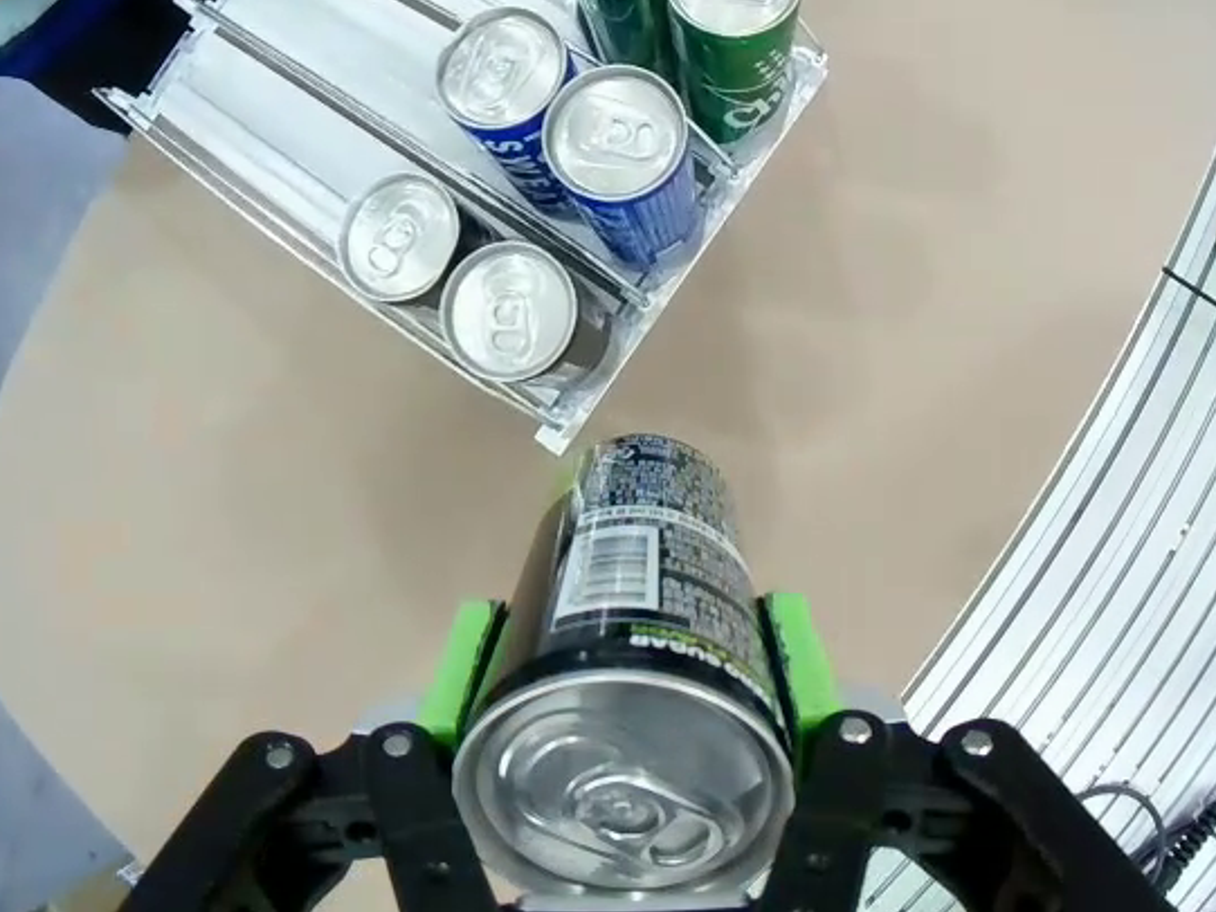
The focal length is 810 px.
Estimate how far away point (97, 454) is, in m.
0.451
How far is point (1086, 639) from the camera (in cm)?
50.3
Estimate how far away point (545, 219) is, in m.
0.414
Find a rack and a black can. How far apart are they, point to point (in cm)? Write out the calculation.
Rack: at (295, 97), depth ~ 44.2 cm
Black can: at (623, 760), depth ~ 10.2 cm
Offset in the image plane ~ 30.5 cm
Depth offset = 44.2 - 10.2 = 34.0 cm
Distance = sqrt(offset in the image plane**2 + depth offset**2) = sqrt(30.5**2 + 34.0**2) = 45.7 cm
